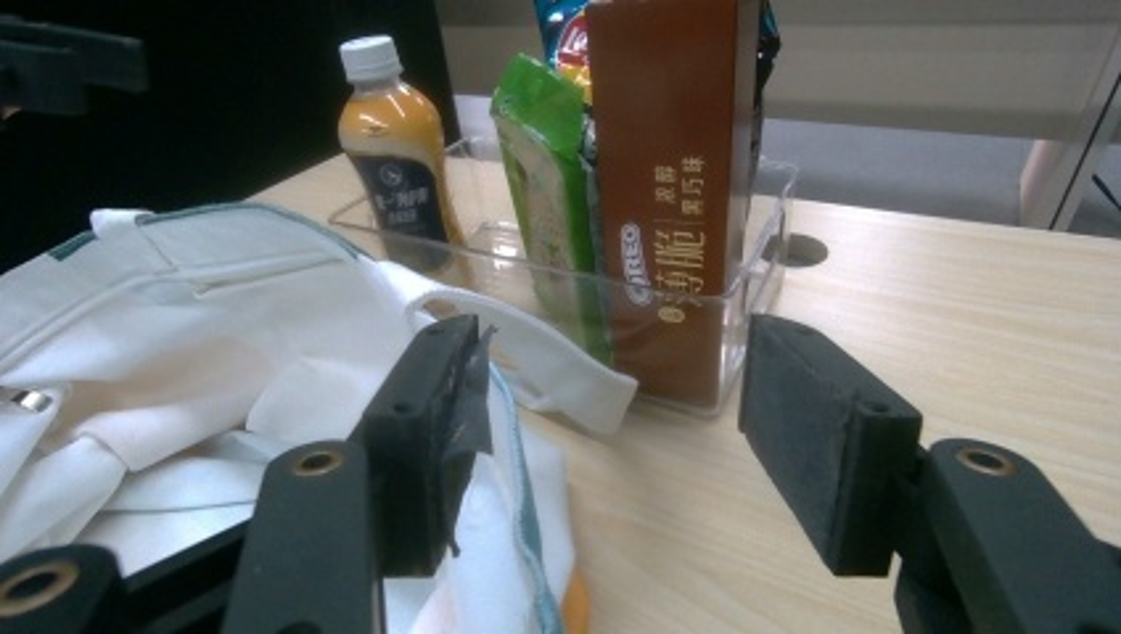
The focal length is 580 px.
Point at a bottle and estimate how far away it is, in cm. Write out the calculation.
Pixel: (389, 130)
Endpoints: (351, 40), (445, 259)
Size in the image = sqrt((445 - 351)^2 + (259 - 40)^2) = 238 px
True size ≈ 12.9 cm
Depth = focal length * true size / size in the image = 580 * 12.9 / 238 = 31.4 cm
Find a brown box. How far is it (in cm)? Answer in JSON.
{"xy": [670, 46], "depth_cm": 19.9}
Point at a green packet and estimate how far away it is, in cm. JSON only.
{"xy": [538, 114], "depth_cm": 27.0}
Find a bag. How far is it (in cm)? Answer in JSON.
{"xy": [207, 328], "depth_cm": 29.6}
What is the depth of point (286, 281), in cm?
24.9
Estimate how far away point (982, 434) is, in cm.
27.1
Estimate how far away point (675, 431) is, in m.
0.294
